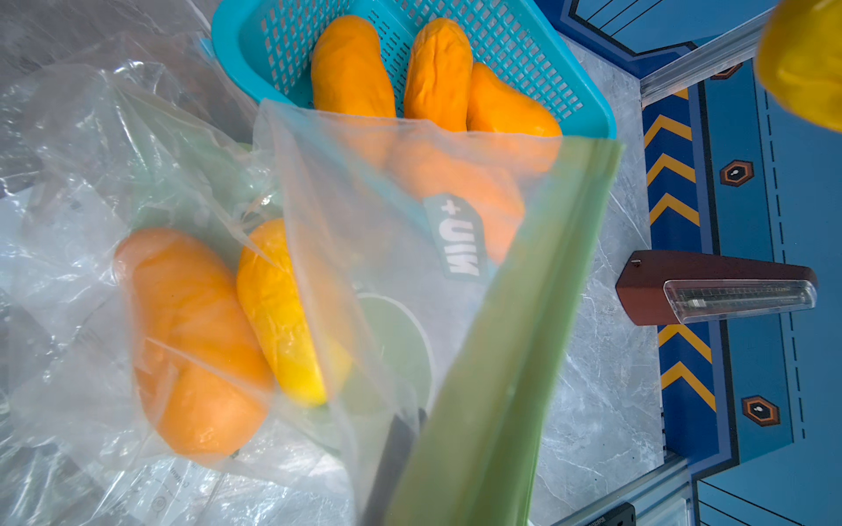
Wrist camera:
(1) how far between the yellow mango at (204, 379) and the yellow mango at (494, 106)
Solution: 353 millimeters
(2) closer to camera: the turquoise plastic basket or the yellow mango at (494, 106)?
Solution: The turquoise plastic basket is nearer.
